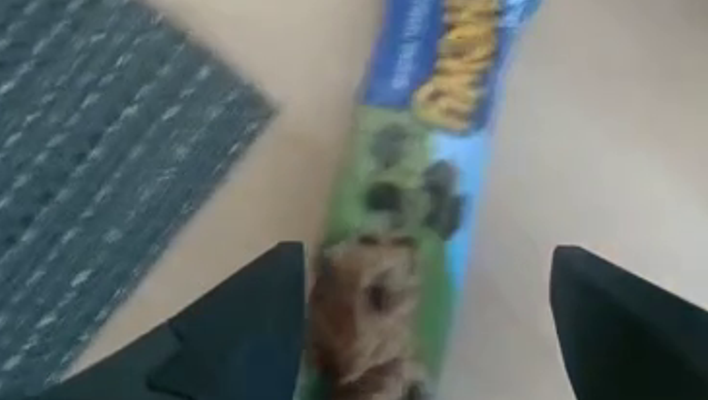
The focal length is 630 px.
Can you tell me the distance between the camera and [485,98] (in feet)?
0.374

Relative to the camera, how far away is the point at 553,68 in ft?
0.437

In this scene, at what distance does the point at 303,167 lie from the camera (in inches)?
5.01

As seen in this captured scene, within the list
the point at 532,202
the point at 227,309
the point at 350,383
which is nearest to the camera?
the point at 227,309

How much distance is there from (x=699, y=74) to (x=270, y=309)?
111mm

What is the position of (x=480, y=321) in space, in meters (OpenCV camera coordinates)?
(0.026, 0.025, 0.130)

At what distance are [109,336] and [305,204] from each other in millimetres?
45

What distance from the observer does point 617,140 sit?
0.134 metres

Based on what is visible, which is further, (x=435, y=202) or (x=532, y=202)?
(x=532, y=202)

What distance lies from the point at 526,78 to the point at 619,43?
0.076 feet

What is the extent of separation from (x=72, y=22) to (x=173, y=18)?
0.064 ft

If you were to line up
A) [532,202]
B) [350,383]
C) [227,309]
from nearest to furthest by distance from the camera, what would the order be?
[227,309], [350,383], [532,202]

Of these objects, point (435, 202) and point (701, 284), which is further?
point (701, 284)

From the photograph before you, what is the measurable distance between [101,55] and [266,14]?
33mm

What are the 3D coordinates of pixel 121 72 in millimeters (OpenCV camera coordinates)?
(-46, -25, 124)

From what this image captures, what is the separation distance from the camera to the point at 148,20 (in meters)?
0.125

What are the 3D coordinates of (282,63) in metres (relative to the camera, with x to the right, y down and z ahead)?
(-0.014, -0.028, 0.128)

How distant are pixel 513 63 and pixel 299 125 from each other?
4.8cm

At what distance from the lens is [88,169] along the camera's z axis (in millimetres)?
123

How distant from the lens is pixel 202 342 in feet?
0.236

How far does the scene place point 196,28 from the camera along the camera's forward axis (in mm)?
126

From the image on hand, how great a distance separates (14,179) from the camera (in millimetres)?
121

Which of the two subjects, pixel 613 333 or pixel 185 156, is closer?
pixel 613 333
